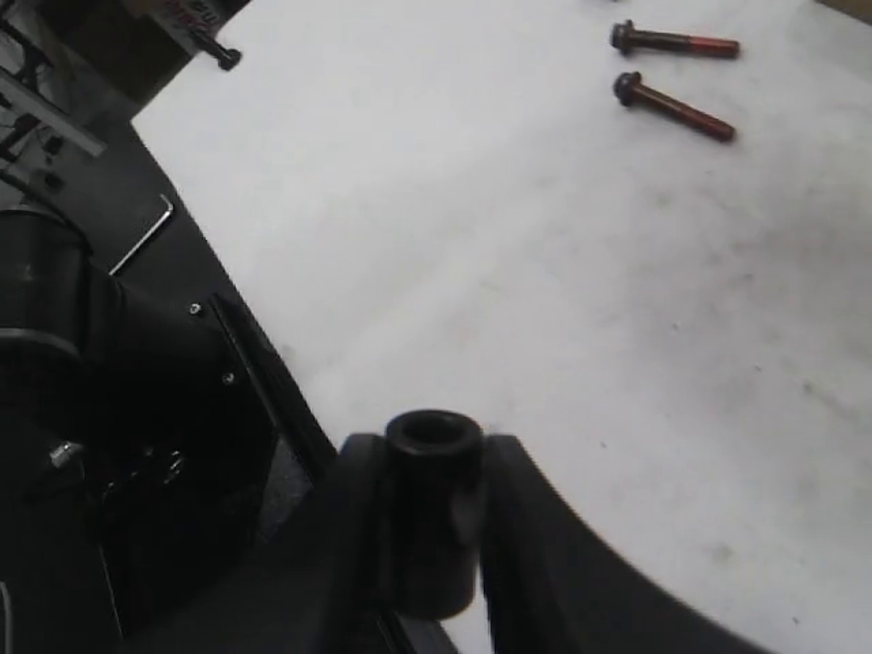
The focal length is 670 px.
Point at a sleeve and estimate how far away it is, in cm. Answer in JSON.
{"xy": [433, 523], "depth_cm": 10.7}
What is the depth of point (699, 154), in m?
0.370
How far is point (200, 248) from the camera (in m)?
0.533
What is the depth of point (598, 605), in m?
0.068
